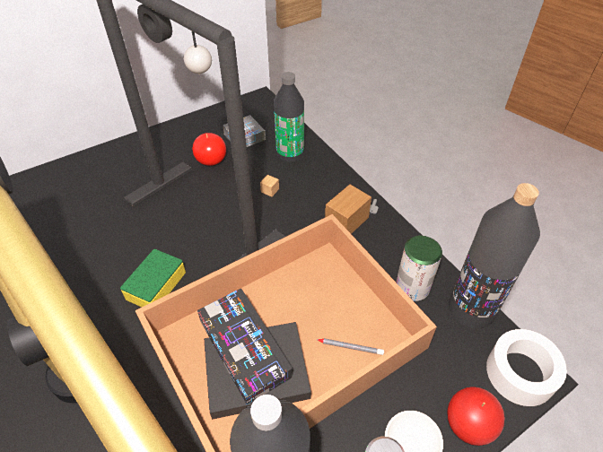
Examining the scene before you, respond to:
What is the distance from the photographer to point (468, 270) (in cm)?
81.8

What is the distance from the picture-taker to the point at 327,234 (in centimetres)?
100.5

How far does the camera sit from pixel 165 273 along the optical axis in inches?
36.79

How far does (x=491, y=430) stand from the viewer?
71.7 cm

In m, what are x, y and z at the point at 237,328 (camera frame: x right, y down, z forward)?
(-0.103, 0.166, 0.813)

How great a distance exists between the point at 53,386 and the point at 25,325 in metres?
0.153

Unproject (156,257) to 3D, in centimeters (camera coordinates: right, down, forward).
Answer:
(-27.3, 6.0, 95.9)

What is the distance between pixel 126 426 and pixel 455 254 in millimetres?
1476

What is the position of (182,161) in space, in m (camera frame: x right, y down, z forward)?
(-0.280, -0.152, 1.197)

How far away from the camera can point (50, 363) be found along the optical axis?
753mm

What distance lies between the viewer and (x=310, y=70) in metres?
2.598

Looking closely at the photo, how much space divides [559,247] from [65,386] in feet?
5.521

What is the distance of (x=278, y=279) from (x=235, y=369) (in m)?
0.237

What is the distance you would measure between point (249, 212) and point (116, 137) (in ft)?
1.800

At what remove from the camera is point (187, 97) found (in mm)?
1290

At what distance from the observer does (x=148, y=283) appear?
920 millimetres

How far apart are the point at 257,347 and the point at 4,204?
402mm

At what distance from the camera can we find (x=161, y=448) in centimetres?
53.0
